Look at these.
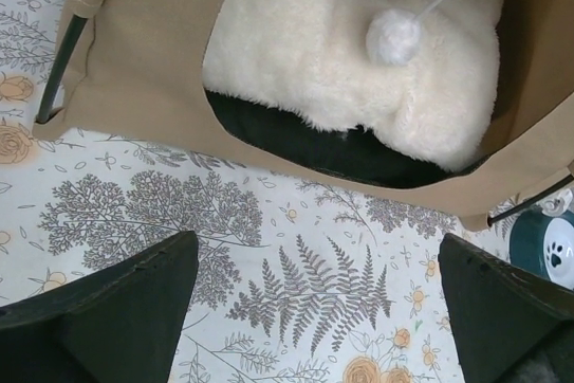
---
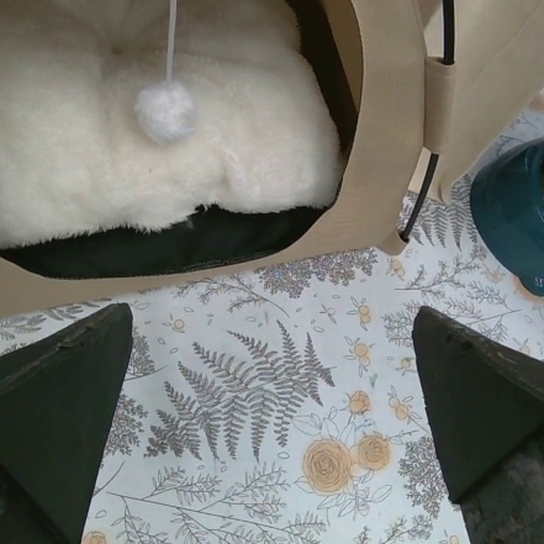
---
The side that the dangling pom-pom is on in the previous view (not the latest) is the right.
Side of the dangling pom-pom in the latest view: left.
